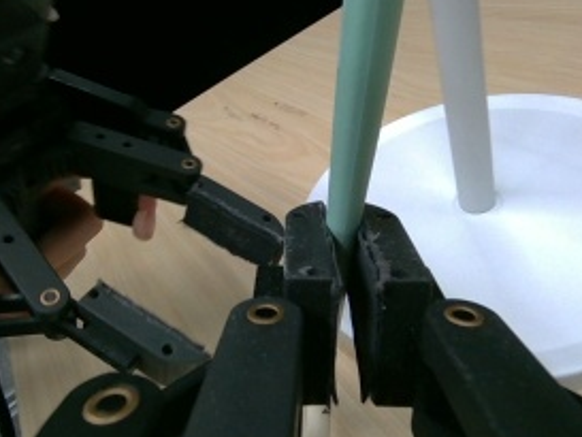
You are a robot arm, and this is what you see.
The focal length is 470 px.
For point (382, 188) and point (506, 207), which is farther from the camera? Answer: Point (382, 188) lies farther out.
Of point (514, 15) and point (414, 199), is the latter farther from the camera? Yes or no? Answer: No.
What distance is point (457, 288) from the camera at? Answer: About 0.220 metres.
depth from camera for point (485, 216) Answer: I'd say 0.245 metres.
